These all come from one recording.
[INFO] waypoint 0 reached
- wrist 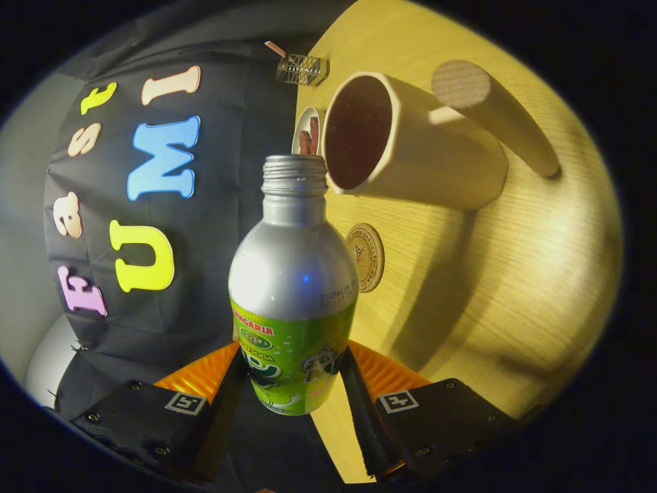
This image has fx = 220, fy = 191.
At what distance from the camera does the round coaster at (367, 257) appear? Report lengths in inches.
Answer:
11.6 inches.
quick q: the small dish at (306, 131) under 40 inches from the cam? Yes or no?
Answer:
Yes.
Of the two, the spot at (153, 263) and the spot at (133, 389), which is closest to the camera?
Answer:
The spot at (133, 389).
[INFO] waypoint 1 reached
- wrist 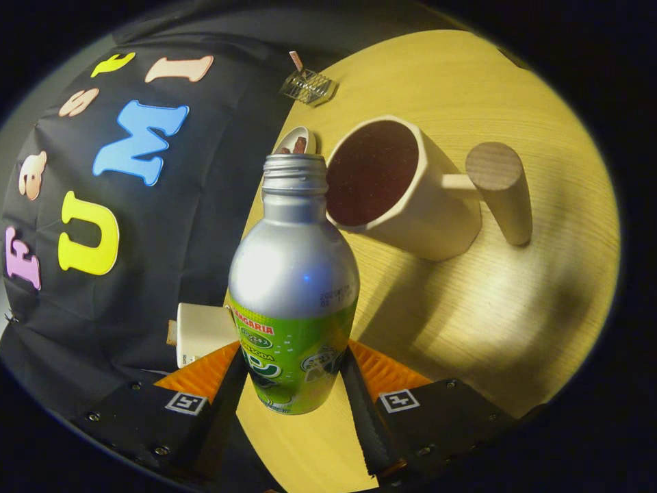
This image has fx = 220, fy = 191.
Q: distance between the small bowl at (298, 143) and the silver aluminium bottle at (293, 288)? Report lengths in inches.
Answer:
17.0 inches.
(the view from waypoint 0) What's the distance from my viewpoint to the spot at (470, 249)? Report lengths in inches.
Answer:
6.1 inches.
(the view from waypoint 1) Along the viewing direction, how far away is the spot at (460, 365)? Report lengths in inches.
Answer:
5.2 inches.
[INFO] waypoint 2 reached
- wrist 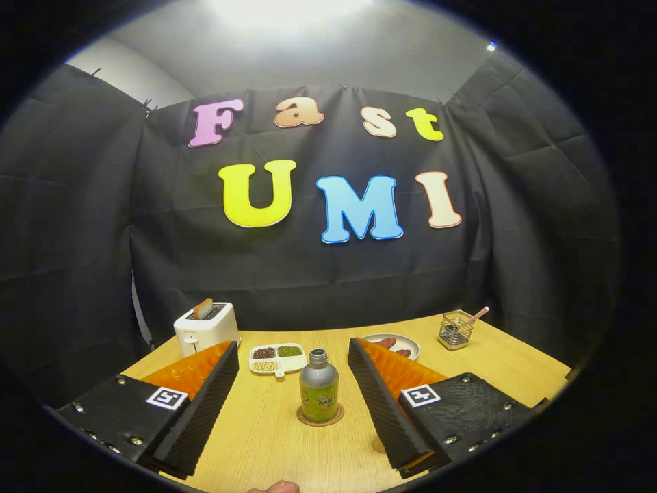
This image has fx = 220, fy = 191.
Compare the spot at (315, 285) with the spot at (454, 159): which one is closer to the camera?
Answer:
The spot at (315, 285).
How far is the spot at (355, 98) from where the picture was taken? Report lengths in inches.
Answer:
36.6 inches.
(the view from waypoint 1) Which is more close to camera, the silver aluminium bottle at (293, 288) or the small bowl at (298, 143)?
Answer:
The silver aluminium bottle.
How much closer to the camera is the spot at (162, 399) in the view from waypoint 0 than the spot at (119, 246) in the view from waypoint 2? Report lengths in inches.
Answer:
24.2 inches.
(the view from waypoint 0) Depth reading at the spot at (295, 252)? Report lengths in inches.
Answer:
3.2 inches.
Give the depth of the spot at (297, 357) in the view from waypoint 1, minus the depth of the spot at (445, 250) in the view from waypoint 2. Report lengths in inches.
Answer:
-32.0 inches.
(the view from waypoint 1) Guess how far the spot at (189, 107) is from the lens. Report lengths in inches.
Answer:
20.1 inches.
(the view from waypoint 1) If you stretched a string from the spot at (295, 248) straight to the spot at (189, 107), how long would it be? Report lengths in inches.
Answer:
32.5 inches.
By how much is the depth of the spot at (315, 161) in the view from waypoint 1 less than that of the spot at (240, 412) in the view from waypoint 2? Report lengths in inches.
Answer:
8.3 inches.
